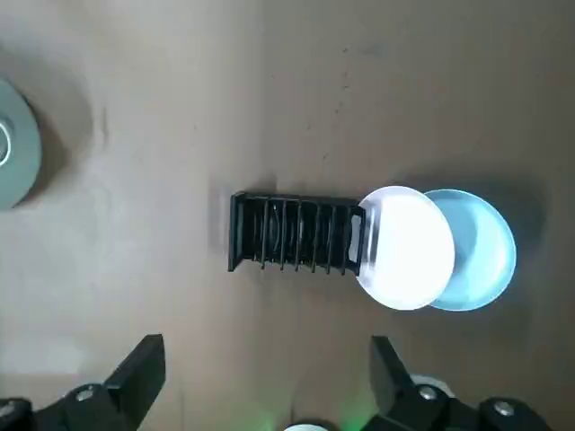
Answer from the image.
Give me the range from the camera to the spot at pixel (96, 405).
It's 3.6 inches away.
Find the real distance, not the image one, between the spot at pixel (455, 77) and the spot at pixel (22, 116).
Roughly 27.8 inches in a straight line.
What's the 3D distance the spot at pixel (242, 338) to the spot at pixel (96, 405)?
They're about 22.9 inches apart.
